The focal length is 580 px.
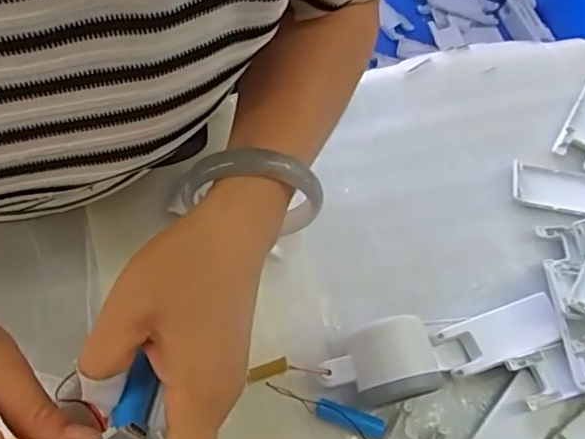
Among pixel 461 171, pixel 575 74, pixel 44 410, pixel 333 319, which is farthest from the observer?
pixel 575 74

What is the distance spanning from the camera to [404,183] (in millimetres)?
517

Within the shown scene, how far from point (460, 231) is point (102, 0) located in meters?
0.37

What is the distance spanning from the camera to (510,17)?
0.96 metres

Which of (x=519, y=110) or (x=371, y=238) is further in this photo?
(x=519, y=110)

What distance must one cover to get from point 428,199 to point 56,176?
328mm

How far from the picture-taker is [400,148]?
0.53 metres

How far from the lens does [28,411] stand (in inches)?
9.30

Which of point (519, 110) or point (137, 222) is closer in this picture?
point (137, 222)

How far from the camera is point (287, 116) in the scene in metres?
0.33

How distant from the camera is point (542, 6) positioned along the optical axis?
3.100 feet

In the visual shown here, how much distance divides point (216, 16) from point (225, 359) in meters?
0.15

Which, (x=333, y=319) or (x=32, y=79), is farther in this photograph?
(x=333, y=319)

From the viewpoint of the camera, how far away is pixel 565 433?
440mm

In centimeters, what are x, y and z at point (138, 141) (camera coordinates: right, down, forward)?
(-8.0, -4.1, 29.4)

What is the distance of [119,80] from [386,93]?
1.089 ft

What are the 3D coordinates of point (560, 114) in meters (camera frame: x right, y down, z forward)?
(0.251, -0.099, 0.561)

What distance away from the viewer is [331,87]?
0.33 m

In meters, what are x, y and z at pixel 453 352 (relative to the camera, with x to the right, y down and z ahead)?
(0.126, 0.105, 0.465)

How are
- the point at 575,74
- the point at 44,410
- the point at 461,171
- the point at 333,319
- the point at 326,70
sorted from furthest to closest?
the point at 575,74 → the point at 461,171 → the point at 333,319 → the point at 326,70 → the point at 44,410

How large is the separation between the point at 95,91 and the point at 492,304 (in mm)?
362

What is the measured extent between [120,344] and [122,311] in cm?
1.4

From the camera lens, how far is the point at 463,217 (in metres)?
0.51
